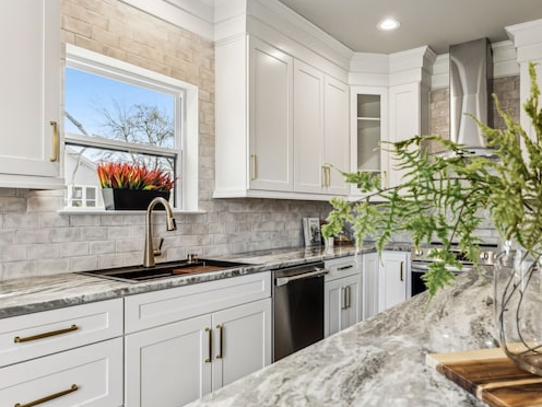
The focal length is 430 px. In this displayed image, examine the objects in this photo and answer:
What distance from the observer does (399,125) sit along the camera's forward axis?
4.11m

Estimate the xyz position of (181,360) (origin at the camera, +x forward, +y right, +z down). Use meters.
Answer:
(2.08, -0.42, 0.75)

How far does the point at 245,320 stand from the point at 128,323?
0.74 m

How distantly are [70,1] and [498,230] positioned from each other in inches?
95.8

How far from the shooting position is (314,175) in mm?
3604

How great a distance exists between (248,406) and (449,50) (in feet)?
13.2

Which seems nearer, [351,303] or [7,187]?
[7,187]

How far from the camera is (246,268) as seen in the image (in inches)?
95.1

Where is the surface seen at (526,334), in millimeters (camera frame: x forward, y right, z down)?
(737, 455, 233)

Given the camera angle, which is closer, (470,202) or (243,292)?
(470,202)

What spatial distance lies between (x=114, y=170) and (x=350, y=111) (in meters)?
2.39

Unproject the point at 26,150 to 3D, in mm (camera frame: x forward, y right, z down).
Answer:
(1834, -998, -216)

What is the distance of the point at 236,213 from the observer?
10.8ft

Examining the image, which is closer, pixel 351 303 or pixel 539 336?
pixel 539 336

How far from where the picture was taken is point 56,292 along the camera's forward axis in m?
1.73

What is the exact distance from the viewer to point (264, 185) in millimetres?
3086

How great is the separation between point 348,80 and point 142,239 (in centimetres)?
253

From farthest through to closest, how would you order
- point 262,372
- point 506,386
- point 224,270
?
1. point 224,270
2. point 262,372
3. point 506,386

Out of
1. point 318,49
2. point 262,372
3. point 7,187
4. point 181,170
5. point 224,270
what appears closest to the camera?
point 262,372

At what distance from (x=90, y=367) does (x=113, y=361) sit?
3.9 inches

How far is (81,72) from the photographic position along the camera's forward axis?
2.48 m

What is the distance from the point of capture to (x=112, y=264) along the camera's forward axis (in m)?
2.47

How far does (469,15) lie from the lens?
333 centimetres
